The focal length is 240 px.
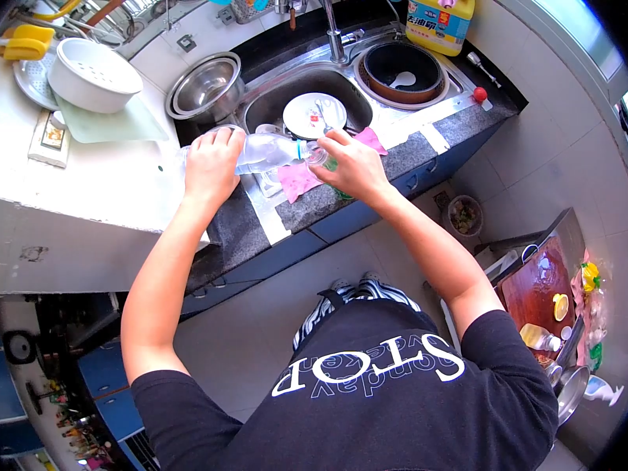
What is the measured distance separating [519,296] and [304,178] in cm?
62.6

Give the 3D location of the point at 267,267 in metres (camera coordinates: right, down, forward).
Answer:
(-0.245, 0.173, 1.266)

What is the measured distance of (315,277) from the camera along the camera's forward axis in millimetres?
1270

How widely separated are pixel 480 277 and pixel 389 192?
0.182 meters

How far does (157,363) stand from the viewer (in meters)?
0.196

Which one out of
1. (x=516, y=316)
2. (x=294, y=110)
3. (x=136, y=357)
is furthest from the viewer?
(x=294, y=110)

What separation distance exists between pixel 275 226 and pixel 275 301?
666 mm

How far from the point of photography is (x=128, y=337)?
0.207 m

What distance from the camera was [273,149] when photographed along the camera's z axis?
0.340 meters

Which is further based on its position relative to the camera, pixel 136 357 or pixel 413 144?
pixel 413 144

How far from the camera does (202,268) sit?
1.964 ft

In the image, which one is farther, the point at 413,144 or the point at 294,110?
the point at 294,110

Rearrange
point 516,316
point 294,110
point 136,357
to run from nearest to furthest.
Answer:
point 136,357
point 516,316
point 294,110

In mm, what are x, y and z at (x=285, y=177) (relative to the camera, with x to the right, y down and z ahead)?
(-70, -143, 587)

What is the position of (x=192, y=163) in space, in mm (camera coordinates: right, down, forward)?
(-170, -102, 299)

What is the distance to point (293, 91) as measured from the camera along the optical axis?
720 mm

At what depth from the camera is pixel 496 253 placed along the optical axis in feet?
3.215

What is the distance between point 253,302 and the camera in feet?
3.761

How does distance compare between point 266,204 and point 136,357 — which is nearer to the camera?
point 136,357

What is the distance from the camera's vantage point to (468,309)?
257 mm

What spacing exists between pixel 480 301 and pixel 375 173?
0.753 feet

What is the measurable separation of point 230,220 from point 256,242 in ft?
0.313

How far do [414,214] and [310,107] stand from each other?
0.571 m
